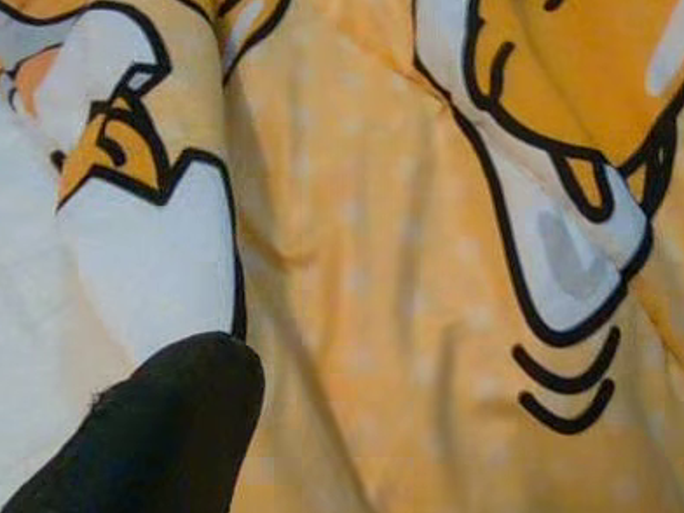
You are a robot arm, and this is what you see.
### Which is the closer of the two, point (307, 18) or point (410, 116)? Use a full sentence.
For point (307, 18) versus point (410, 116), closer to the camera is point (410, 116).

### How far off is point (75, 465) from whoever took this picture? Use inches. Use a full sentence.
Point (75, 465) lies at roughly 2.7 inches from the camera.

### Looking at this photo, what's the depth of point (494, 131)? Use inches. Use a full sentence.
The camera sees point (494, 131) at a depth of 11.4 inches.

### Q: distance between point (494, 131) and point (417, 117)? Use inches. Use a full sentence.
The distance from point (494, 131) to point (417, 117) is 1.5 inches.

### When you look at this photo, can you tell me which of the two, point (417, 117) or point (634, 410), is positioned farther away from the camera that took it? Use a full sentence.
Between point (417, 117) and point (634, 410), the one lying at greater depth is point (417, 117).

### I want to know how far point (475, 430) is from the camera. Use inches. Use a full sentence.
The photo places point (475, 430) at a depth of 10.2 inches.

